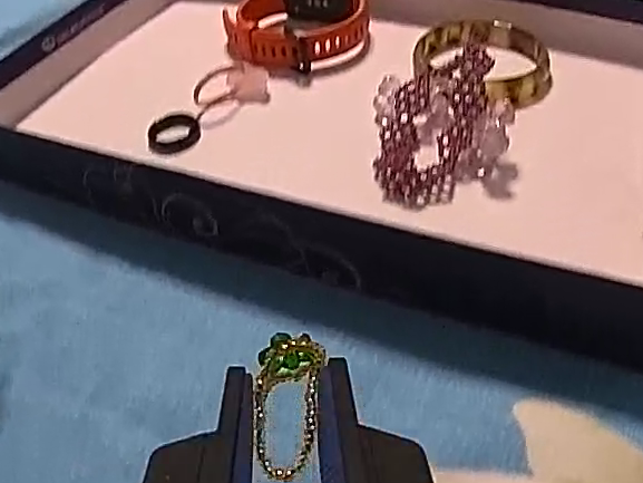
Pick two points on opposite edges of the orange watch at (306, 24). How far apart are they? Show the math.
Actual span: about 6.8 cm
Opposite edges: (224, 24), (368, 24)
Span in the image = 368 - 224 = 144 px
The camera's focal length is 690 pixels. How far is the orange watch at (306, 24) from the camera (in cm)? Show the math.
Distance from the camera = focal length * actual span / span in the image = 690 * 6.8 / 144 = 32.6 cm
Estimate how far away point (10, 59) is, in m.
0.31
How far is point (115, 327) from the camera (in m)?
0.21
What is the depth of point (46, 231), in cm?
25.0
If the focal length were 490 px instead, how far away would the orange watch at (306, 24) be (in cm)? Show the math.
Distance from the camera = focal length * actual span / span in the image = 490 * 6.8 / 144 = 23.1 cm
